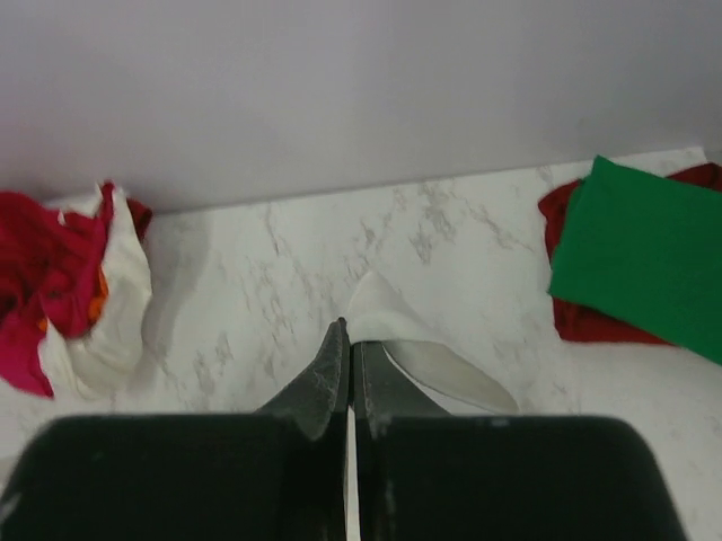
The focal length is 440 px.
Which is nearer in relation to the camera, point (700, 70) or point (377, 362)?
point (377, 362)

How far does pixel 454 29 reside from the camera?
1.405 ft

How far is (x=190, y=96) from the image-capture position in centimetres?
52.4

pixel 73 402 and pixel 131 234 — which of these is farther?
pixel 73 402

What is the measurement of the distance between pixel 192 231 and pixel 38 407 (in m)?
0.37

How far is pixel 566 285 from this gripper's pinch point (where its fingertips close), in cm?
40.7

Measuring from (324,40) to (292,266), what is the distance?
32.7 centimetres

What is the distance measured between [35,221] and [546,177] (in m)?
0.78

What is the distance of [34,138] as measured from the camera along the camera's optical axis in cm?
60.5

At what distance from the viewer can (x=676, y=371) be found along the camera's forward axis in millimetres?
482

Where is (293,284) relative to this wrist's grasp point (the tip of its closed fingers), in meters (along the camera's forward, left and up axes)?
(0.509, 0.095, 0.001)

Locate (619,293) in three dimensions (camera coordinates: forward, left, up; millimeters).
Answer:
(470, -280, -24)

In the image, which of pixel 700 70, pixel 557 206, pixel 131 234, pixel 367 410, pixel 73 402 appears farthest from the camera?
pixel 73 402

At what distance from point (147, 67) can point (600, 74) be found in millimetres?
495

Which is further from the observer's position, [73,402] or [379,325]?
[73,402]

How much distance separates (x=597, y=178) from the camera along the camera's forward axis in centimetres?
52.0

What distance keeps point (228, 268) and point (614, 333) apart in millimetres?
542

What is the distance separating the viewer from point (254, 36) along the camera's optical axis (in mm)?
443

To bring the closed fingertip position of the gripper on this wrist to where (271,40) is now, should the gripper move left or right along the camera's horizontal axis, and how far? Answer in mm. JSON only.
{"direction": "left", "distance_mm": 87}

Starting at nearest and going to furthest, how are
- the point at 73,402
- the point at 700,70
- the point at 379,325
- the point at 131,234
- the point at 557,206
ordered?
1. the point at 379,325
2. the point at 700,70
3. the point at 557,206
4. the point at 131,234
5. the point at 73,402

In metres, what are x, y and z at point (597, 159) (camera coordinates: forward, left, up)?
(0.532, -0.290, 0.136)

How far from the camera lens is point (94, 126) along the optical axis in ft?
1.90

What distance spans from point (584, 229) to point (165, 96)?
51.6 centimetres

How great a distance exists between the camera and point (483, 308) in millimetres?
568

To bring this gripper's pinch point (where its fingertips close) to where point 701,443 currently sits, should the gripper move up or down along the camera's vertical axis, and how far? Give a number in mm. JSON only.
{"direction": "down", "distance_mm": 158}

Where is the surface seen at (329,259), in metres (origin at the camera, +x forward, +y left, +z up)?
(0.657, 0.043, 0.018)

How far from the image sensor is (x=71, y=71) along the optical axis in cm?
49.4
